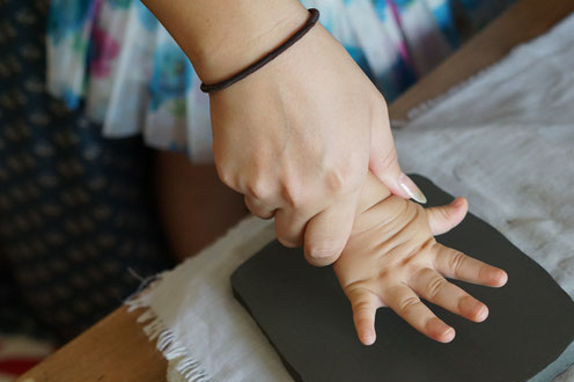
Tell me the distance from the camera to the black hair tie bracelet at (265, 57). A rough figure will do.
Answer:
about 17 inches
Let me know the depth of point (471, 337). A rough figure will do.
Answer:
about 18 inches
How far from the camera would you say point (451, 142) is? A rough figure will do.
Answer:
about 22 inches
